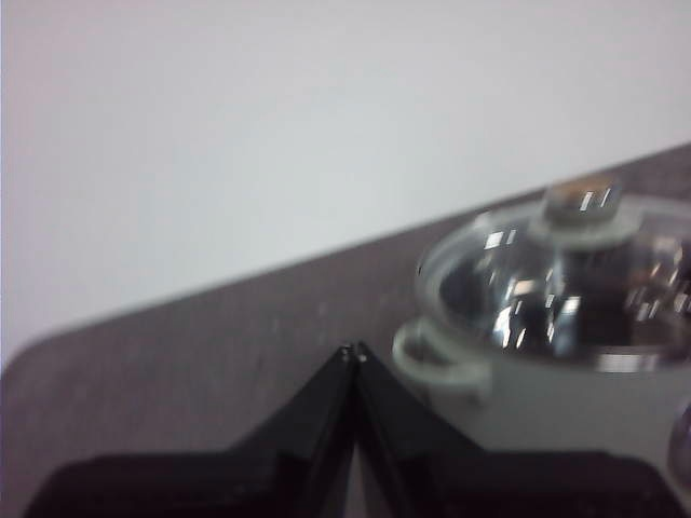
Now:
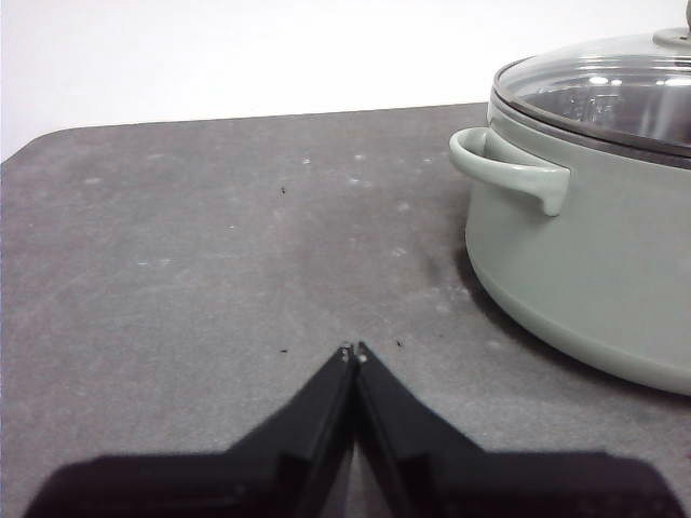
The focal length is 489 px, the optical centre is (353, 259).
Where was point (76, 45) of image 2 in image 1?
[44, 261]
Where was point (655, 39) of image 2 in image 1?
[531, 223]
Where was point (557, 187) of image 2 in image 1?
[483, 379]
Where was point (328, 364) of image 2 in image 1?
on the gripper
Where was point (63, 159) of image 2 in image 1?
[46, 373]
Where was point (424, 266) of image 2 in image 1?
hidden
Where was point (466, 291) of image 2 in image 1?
hidden
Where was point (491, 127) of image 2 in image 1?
[423, 319]
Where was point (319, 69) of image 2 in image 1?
[270, 231]
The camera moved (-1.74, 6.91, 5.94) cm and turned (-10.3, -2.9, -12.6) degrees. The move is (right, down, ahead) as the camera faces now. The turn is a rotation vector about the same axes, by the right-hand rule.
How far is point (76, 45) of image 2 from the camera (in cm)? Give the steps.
In image 1: (44, 261)
Lens distortion: small
Without the rotation = (44, 261) rotated by (10.3, 2.9, 12.6) degrees = (86, 109)
Parallax in y = 109 - 45 = 64 px
Pixels from centre = 109 - 259 = -150 px
Depth = (focal length * move down - pixels from centre * move ahead) / parallax = (489 * 6.91 - (-150) * 5.94) / 64 = (3378.99 - (-891)) / 64 = 4269.99 / 64 = 66.7 cm
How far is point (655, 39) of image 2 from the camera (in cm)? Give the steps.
In image 1: (531, 223)
Lens distortion: small
Without the rotation = (531, 223) rotated by (10.3, 2.9, 12.6) degrees = (578, 176)
Parallax in y = 176 - 39 = 137 px
Pixels from centre = 176 - 259 = -83 px
Depth = (focal length * move down - pixels from centre * move ahead) / parallax = (489 * 6.91 - (-83) * 5.94) / 137 = (3378.99 - (-493.02)) / 137 = 3872.01 / 137 = 28.3 cm
